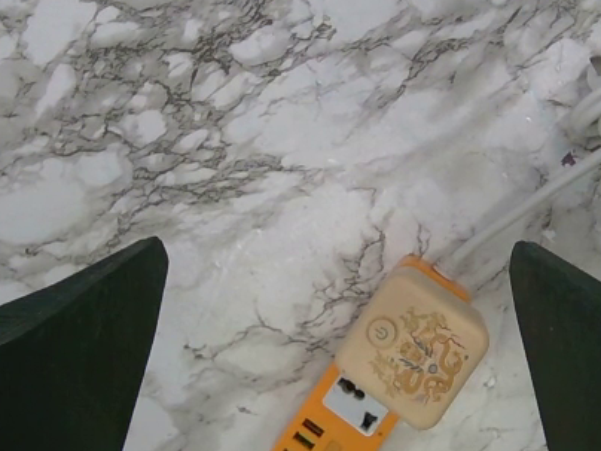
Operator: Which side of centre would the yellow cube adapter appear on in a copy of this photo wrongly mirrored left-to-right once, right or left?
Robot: left
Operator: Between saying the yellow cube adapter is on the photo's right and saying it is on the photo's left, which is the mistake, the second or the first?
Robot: the second
